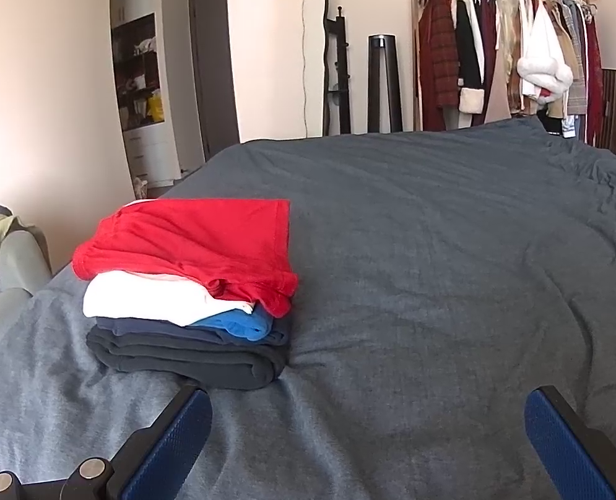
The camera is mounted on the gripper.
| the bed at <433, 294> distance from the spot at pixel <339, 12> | 1.93m |
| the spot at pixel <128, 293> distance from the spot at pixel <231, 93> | 3.62m |
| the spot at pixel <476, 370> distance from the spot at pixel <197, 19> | 4.12m |
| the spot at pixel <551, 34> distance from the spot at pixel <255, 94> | 1.66m |
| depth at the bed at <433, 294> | 0.52m |
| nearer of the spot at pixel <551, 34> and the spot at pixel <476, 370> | the spot at pixel <476, 370> |
